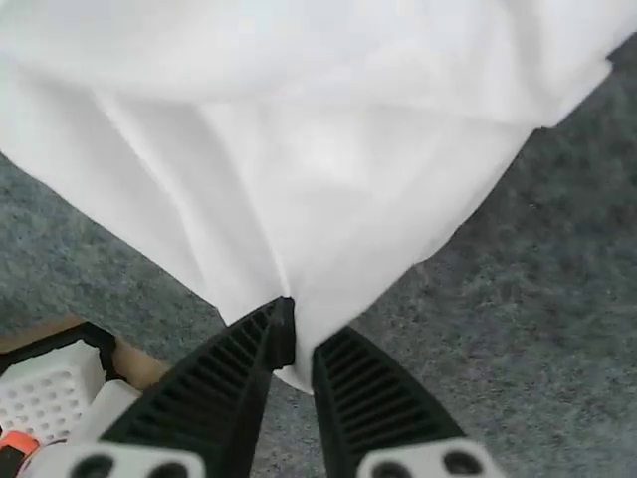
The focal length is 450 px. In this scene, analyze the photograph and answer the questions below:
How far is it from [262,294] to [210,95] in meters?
0.071

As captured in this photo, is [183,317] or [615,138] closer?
[615,138]

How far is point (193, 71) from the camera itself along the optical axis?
13.2 cm

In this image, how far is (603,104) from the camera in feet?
0.442

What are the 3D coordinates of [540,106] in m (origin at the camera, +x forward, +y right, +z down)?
(0.129, 0.061, -0.038)

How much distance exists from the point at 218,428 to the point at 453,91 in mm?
106

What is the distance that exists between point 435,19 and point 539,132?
0.162ft

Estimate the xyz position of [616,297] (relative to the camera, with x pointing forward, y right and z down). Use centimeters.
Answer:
(16.9, 10.8, 2.2)

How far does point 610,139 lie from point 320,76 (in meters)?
0.092

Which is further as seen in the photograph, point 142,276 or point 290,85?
point 142,276

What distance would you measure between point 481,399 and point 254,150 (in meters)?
0.148

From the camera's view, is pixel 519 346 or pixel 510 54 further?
pixel 519 346

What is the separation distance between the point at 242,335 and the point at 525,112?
0.330 feet

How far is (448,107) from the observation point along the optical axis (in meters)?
0.132

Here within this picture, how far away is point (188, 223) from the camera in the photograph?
0.158 metres

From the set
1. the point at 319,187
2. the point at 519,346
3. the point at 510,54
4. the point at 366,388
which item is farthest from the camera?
the point at 519,346

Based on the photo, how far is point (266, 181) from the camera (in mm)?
148

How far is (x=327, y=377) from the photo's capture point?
0.331 ft

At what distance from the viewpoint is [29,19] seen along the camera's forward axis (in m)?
0.130

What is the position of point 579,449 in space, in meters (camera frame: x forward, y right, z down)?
(0.213, 0.119, 0.100)

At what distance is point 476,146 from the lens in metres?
0.137

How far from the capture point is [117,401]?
206 mm

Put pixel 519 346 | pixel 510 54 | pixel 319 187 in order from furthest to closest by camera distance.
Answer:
pixel 519 346 → pixel 319 187 → pixel 510 54
